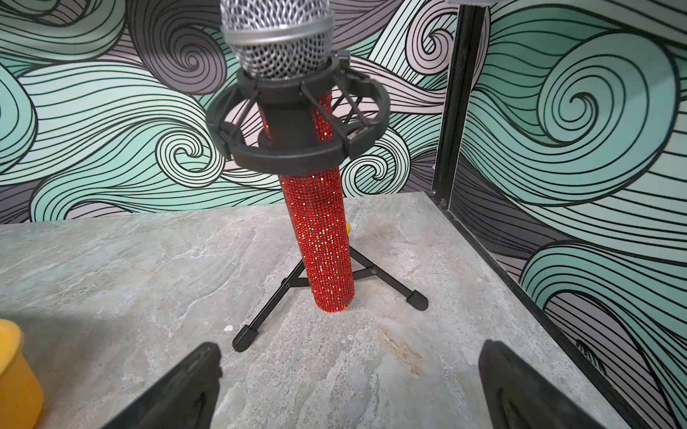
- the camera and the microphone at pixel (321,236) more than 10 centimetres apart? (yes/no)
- Yes
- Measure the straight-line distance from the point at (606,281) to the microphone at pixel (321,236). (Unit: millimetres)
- 298 millimetres
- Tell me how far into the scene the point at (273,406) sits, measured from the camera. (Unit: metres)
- 0.212 metres
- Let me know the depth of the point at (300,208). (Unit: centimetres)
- 20.4 centimetres
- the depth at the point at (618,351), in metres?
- 0.275 metres
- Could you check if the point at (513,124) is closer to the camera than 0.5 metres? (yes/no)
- Yes
